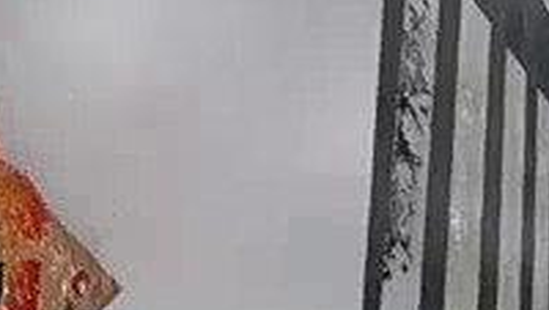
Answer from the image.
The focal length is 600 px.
The camera is separated from the surface at (149, 242) by 0.38m.
The distance separating the surface at (511, 226) and the surface at (174, 234) is roughly 4.07m.
For the surface at (448, 91) versus the surface at (511, 226), the deeper object is the surface at (511, 226).
Looking through the camera, the surface at (514, 64) is about 4.30m away.
The surface at (273, 223) lies at roughly 0.49m from the camera.
Of the surface at (174, 234) and the surface at (520, 56), the one nearer the lens is the surface at (174, 234).
Measured point to point, the surface at (273, 223) and the surface at (149, 242) are 0.13m apart.
From the surface at (520, 56) to the surface at (514, 64) it is 0.15m.
